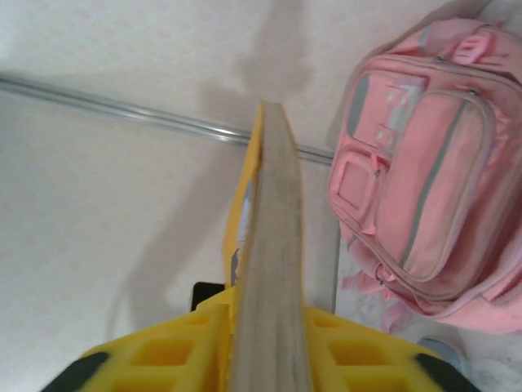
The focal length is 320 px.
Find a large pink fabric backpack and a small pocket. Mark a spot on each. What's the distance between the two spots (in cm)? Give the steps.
Large pink fabric backpack: at (425, 192), depth ≈ 37.9 cm
Small pocket: at (443, 153), depth ≈ 35.7 cm
Offset in the image plane ≈ 4.4 cm
Depth offset = 37.9 - 35.7 = 2.2 cm
Total distance = sqrt(offset in the image plane^2 + depth offset^2) = sqrt(4.4^2 + 2.2^2) = 4.9 cm
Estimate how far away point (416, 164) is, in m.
0.403
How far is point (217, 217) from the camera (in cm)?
82.5
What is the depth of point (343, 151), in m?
0.609
